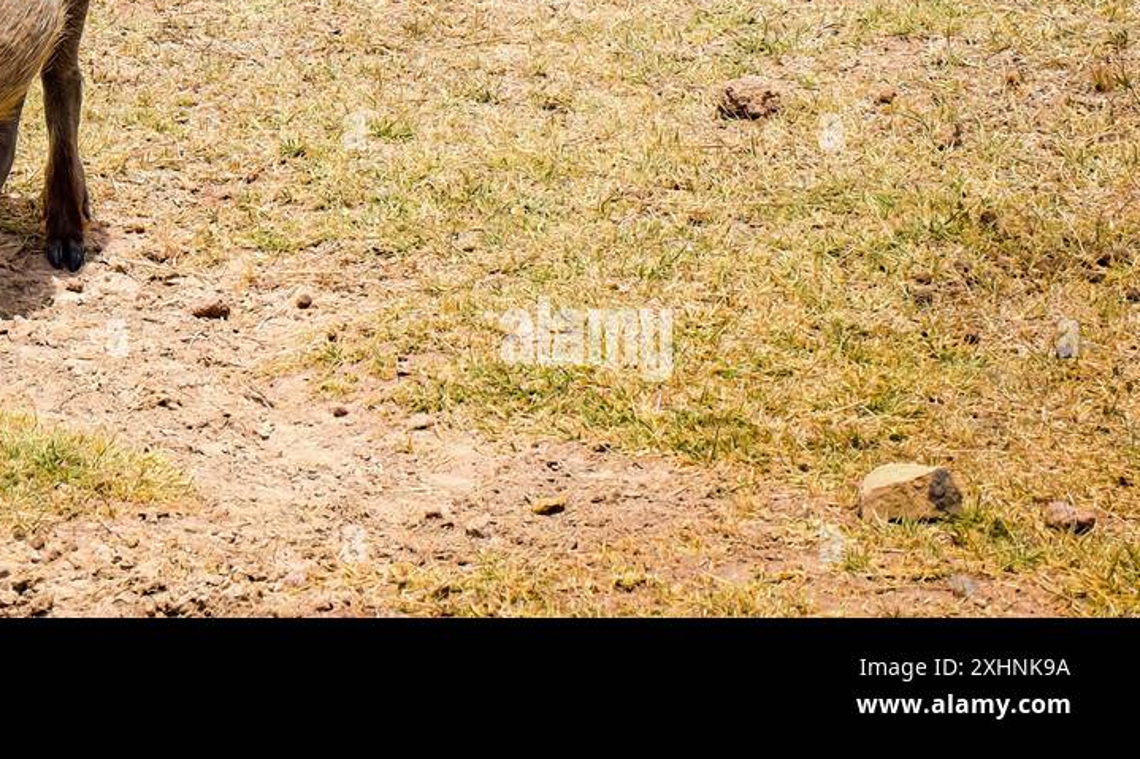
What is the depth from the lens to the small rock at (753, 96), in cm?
1393.7
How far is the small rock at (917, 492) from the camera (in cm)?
988.3
